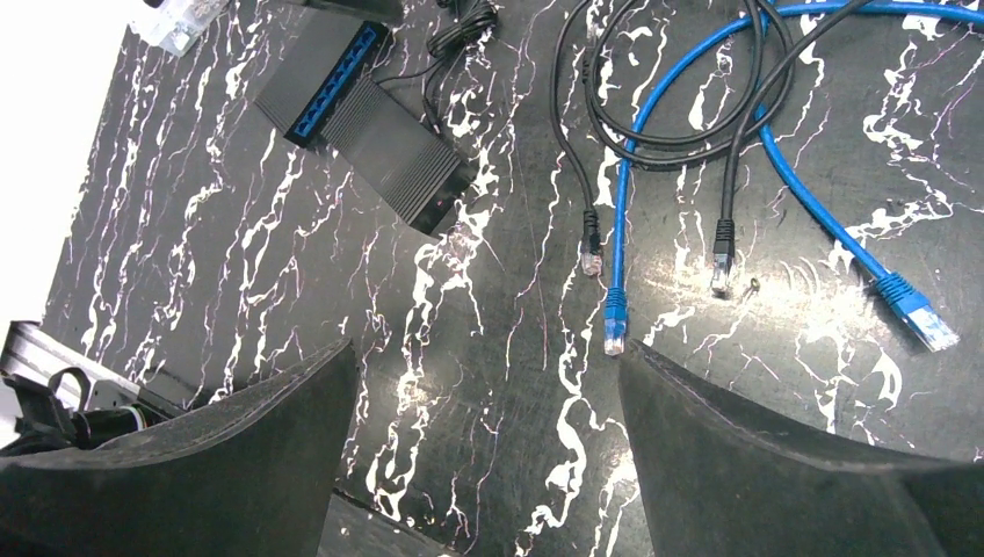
Relative to the end effector, the black adapter block @ (400, 159) falls on the left.
The gripper's remaining advance to be level with the black adapter block @ (400, 159) is 10.0 inches.
